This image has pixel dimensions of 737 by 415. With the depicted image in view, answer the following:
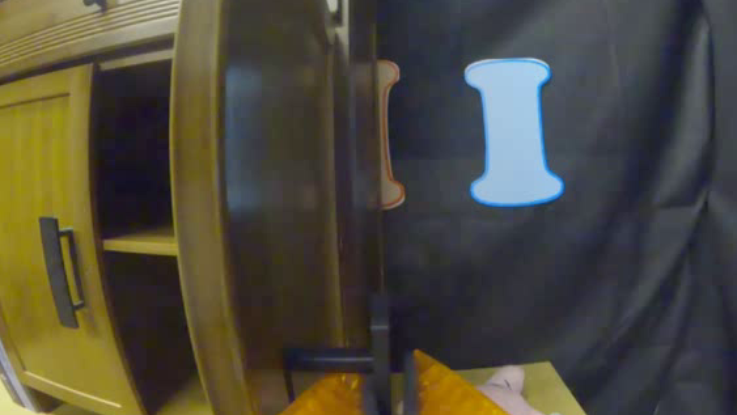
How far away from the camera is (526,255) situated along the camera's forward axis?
0.761m

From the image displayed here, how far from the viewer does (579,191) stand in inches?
28.96

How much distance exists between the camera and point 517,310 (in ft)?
2.558

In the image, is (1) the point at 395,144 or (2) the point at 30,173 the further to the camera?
(1) the point at 395,144

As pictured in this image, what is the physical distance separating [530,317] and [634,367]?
0.349 metres

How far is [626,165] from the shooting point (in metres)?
0.720

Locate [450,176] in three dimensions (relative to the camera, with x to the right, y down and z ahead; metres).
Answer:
(0.151, -0.064, 0.751)

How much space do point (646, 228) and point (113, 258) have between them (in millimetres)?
931

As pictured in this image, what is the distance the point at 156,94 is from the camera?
1.595 ft

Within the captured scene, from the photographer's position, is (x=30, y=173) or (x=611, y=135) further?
(x=611, y=135)

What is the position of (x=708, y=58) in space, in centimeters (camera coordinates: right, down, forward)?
(75.5, -36.2, 64.5)

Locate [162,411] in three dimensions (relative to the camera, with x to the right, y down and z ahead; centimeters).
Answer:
(-27.8, 31.5, 45.4)

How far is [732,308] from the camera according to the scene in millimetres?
616

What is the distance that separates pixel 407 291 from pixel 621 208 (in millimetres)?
469

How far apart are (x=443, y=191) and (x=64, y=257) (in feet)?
2.027

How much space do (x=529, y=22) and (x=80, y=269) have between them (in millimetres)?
868

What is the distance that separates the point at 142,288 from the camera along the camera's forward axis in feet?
1.653

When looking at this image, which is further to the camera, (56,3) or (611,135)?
(611,135)

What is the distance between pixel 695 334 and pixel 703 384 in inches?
5.75

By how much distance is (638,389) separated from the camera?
79.2cm

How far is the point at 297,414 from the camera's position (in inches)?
3.95
